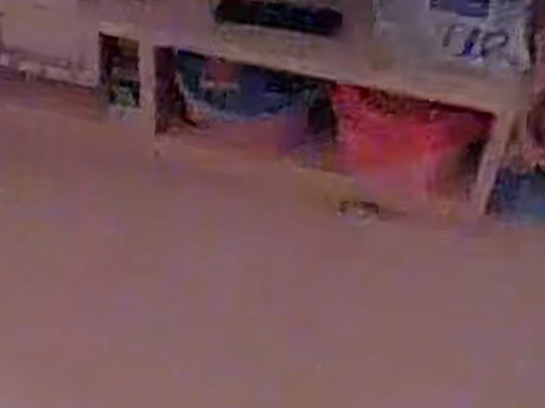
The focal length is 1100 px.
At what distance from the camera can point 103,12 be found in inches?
61.87

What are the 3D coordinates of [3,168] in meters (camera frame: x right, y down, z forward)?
(-0.410, -0.054, 1.666)

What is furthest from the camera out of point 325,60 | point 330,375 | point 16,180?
point 16,180

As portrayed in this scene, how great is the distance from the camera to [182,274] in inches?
64.67

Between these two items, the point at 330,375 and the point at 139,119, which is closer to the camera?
the point at 330,375

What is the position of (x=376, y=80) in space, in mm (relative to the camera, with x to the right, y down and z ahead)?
(137, -163, 1455)

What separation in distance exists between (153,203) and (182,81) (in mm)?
179

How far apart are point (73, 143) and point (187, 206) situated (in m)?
0.209

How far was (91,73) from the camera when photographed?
5.289 feet

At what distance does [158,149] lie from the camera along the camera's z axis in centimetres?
160.8

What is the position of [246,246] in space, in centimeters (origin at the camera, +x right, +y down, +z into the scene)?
(-3.7, 6.0, 155.9)

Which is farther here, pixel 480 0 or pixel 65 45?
pixel 65 45

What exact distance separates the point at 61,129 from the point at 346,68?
461 mm

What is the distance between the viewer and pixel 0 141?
1.674 meters

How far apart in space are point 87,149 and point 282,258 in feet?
1.125

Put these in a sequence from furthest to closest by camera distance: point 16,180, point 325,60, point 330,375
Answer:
1. point 16,180
2. point 325,60
3. point 330,375

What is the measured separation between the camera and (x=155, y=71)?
157.7 centimetres

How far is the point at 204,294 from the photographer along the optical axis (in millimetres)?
1614

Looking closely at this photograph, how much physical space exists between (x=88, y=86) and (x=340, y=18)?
0.408 metres

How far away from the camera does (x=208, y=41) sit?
1.536 meters

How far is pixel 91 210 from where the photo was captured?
1600 millimetres

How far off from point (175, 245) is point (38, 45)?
1.167 ft
